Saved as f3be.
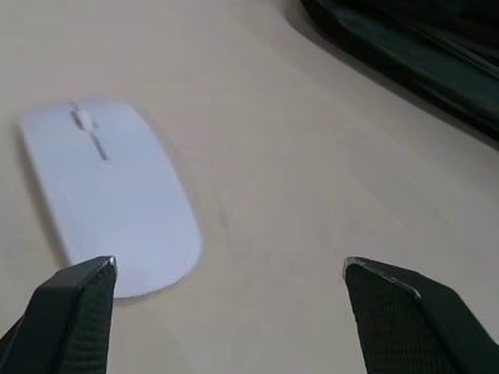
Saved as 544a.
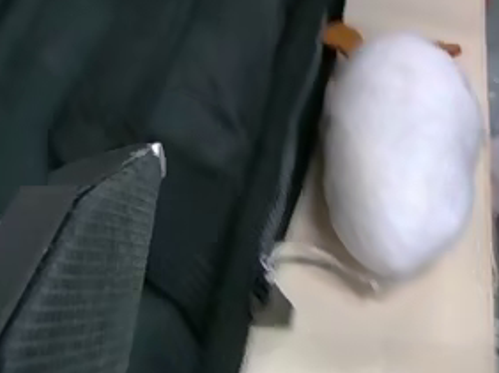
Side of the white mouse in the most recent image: right.
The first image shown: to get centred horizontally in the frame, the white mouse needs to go right.
